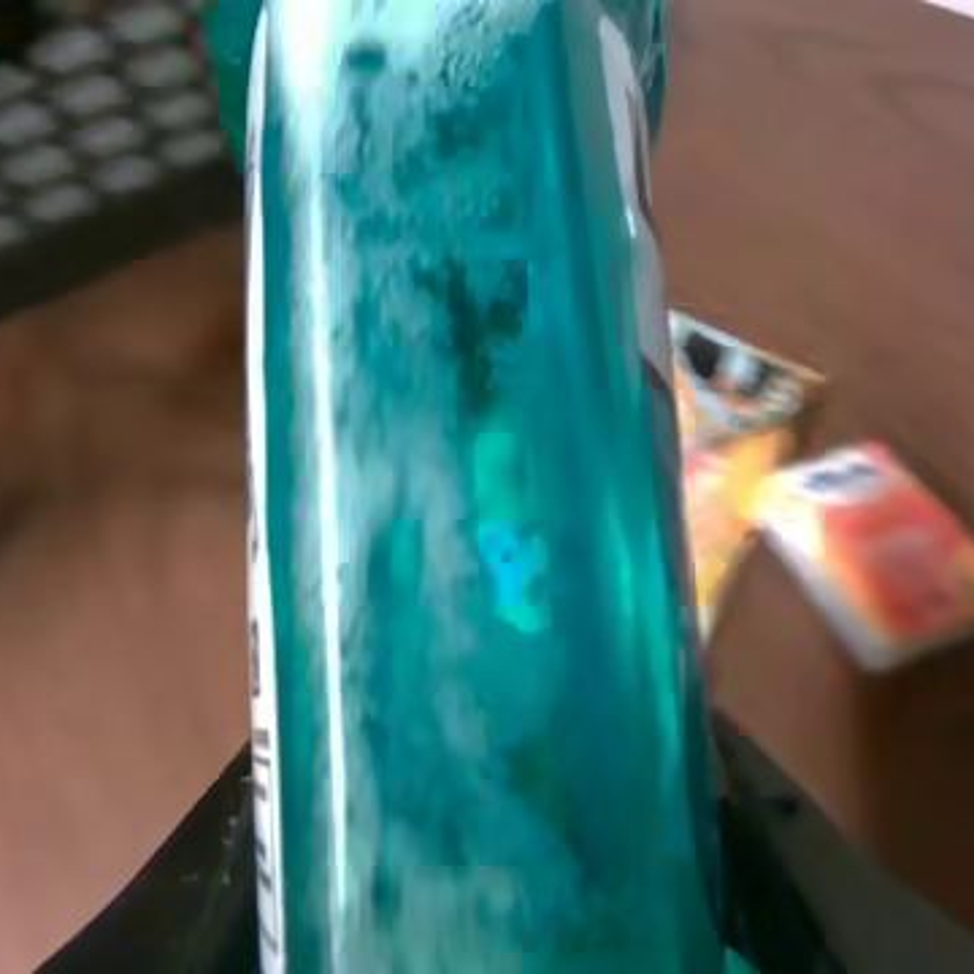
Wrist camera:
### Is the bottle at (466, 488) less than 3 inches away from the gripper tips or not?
Yep.

